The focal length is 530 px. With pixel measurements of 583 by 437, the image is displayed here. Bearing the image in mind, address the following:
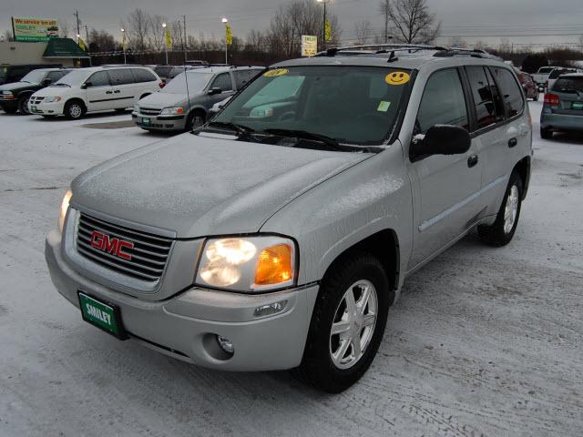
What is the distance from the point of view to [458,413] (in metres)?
2.72

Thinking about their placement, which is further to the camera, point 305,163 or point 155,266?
point 305,163

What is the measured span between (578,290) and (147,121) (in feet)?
35.7

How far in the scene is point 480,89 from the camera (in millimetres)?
4254

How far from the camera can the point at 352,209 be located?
2672mm

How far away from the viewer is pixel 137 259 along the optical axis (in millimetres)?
2492

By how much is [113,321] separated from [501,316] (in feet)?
8.74

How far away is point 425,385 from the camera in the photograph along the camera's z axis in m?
2.95

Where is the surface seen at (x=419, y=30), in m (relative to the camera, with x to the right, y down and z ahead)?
(13.91, -20.45, 57.41)

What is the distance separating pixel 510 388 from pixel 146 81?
1709 cm

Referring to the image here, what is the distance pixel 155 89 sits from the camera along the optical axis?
1783 cm

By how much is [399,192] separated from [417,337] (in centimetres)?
105

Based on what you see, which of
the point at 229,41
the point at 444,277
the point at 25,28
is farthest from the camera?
the point at 25,28

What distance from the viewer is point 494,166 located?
4332 millimetres

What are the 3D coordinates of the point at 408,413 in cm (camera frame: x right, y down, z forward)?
(60, 101, 272)

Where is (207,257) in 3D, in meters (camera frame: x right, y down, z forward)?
(-0.37, 0.17, 2.34)

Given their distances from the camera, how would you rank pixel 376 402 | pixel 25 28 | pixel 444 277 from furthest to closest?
1. pixel 25 28
2. pixel 444 277
3. pixel 376 402

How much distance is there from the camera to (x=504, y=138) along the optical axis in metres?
4.48

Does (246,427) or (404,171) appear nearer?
(246,427)

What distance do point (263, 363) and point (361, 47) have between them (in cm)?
325

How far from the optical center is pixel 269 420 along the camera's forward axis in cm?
267

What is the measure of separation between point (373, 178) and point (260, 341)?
44.0 inches

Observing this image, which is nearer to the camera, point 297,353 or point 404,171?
point 297,353
